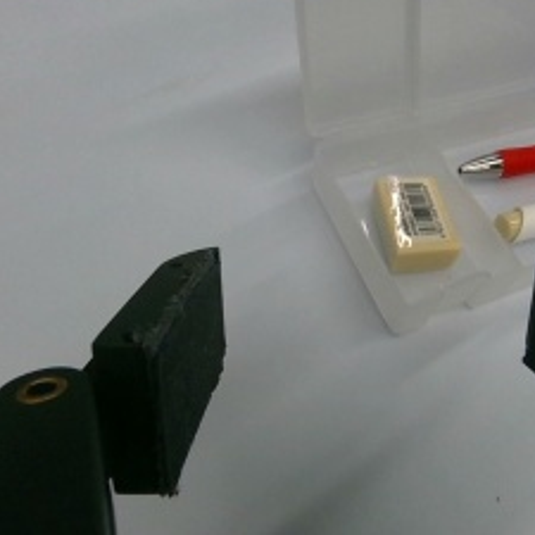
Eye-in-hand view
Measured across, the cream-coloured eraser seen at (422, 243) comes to 1 inch.
